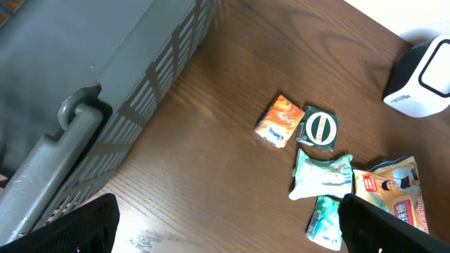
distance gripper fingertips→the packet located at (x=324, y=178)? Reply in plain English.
The straight-line distance between the gripper tips and the packet located at (x=324, y=178) is 318 mm.
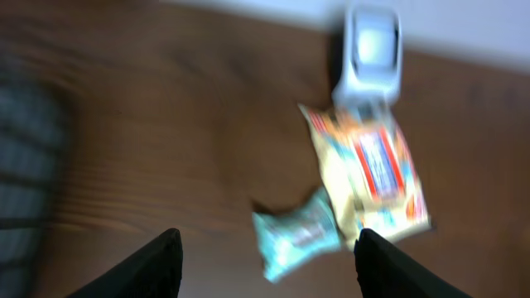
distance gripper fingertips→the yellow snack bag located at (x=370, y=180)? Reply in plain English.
The straight-line distance between the gripper tips and the yellow snack bag located at (x=370, y=180) is 294 mm.
